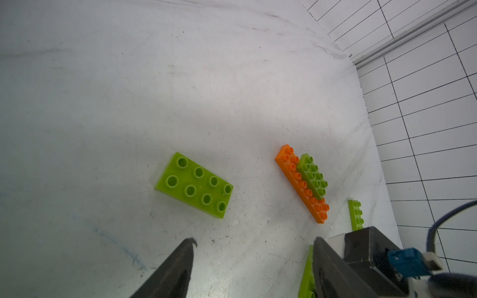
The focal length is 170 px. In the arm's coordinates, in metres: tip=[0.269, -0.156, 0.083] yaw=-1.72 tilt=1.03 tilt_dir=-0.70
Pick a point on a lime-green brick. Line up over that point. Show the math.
Lime-green brick: at (312, 175)
Where the gripper would land: (193, 233)
Offset right in the image ≈ 0.164 m
Offset up in the image ≈ 0.065 m
Image right, in the arm's axes = (cos(yaw), sin(yaw)) = (cos(-1.72), sin(-1.72)) = (-0.149, -0.989)
Image up, in the arm's axes = (-sin(yaw), cos(yaw)) = (0.989, -0.149)
Move = offset right × image right + offset up × image up = 0.164 × (-0.149, -0.989) + 0.065 × (0.989, -0.149) = (0.040, -0.172) m
Target = tip + move = (0.269, -0.156) + (0.040, -0.172) = (0.309, -0.328) m
Distance to move = √(0.040² + (-0.172)²) = 0.177 m
Lined up before moving (within 0.02 m)? 0.177 ≥ 0.02, so no
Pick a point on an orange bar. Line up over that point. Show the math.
Orange bar: at (302, 185)
Where the gripper would land: (193, 233)
Offset right in the image ≈ 0.153 m
Offset up in the image ≈ 0.051 m
Image right, in the arm's axes = (cos(yaw), sin(yaw)) = (cos(-1.72), sin(-1.72)) = (-0.149, -0.989)
Image up, in the arm's axes = (-sin(yaw), cos(yaw)) = (0.989, -0.149)
Move = offset right × image right + offset up × image up = 0.153 × (-0.149, -0.989) + 0.051 × (0.989, -0.149) = (0.028, -0.159) m
Target = tip + move = (0.269, -0.156) + (0.028, -0.159) = (0.297, -0.315) m
Distance to move = √(0.028² + (-0.159)²) = 0.161 m
Lined up before moving (within 0.02 m)? 0.161 ≥ 0.02, so no
